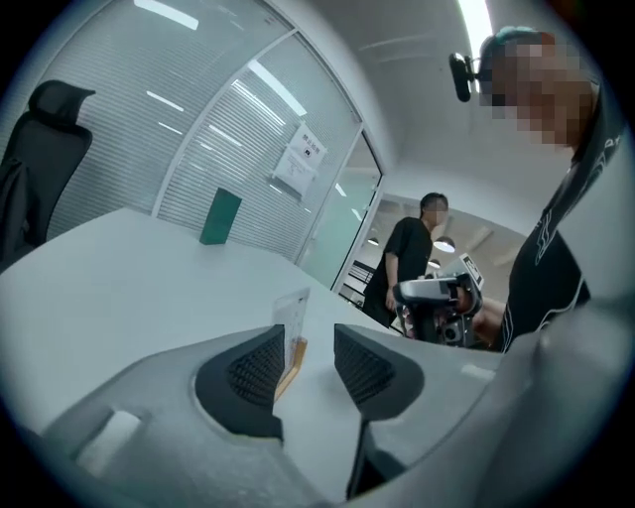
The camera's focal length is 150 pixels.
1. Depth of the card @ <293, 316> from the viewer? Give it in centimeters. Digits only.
17.7
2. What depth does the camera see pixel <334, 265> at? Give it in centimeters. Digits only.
202.7
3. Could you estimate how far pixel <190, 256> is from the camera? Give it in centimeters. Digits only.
41.4
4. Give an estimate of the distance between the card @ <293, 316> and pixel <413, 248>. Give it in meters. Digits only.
1.268
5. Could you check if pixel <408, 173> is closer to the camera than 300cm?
Yes
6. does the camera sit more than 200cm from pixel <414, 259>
No
